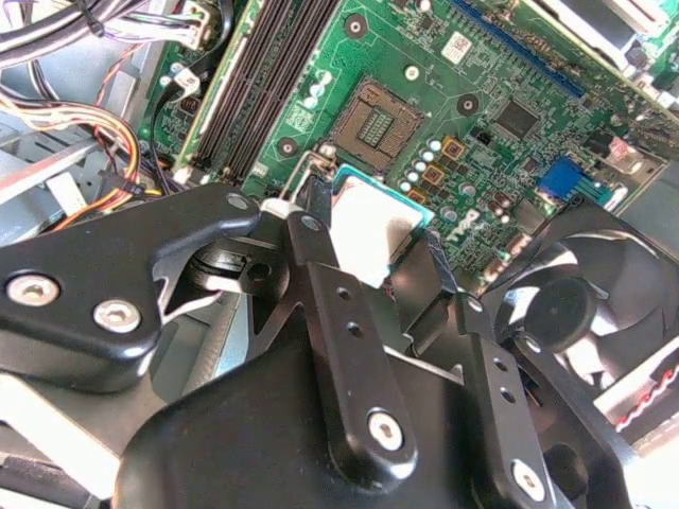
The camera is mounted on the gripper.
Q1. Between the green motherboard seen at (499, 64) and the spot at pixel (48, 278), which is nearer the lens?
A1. the spot at pixel (48, 278)

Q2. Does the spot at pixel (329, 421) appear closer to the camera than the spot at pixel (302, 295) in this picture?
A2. yes

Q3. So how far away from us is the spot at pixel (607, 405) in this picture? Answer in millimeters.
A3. 147 mm

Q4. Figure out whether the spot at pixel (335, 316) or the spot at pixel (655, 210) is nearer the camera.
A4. the spot at pixel (335, 316)

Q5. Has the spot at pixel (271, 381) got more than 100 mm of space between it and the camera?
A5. no

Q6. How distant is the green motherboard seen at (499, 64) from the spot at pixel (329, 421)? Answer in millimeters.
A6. 226 mm

